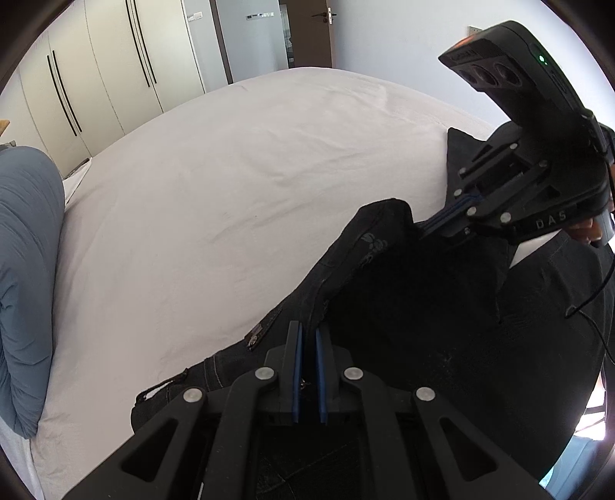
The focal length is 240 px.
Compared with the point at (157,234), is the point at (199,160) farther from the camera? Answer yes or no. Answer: yes
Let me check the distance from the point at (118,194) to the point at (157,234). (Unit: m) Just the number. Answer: 0.259
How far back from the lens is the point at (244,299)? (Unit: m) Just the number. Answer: 0.225
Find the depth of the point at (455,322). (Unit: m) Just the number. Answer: 0.165
